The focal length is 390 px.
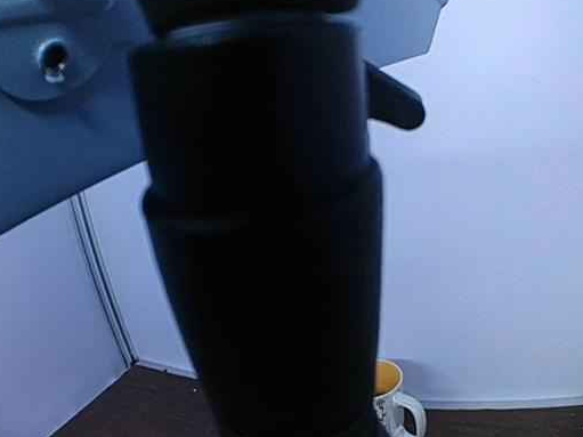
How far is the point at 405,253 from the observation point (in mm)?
531

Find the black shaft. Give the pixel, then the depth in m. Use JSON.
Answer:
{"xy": [261, 256], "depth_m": 0.046}

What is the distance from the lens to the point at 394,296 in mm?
553

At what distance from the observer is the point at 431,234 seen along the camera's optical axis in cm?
50.8

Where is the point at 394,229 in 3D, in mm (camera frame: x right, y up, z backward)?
(143, -16, -528)

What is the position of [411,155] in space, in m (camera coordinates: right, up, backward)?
(0.159, 0.083, -0.494)

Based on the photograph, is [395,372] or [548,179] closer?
[548,179]

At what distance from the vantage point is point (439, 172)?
1.588 ft

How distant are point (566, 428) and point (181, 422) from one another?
24.71 inches

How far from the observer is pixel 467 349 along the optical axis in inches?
20.68

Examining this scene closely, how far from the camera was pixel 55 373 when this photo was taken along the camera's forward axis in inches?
25.92

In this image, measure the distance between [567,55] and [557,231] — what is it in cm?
23.2

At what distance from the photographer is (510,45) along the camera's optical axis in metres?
0.401

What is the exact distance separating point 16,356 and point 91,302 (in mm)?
225

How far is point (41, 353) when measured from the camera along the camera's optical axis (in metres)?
0.640

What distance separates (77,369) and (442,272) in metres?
0.752

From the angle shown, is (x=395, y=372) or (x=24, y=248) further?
(x=24, y=248)

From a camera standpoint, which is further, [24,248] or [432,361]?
[24,248]
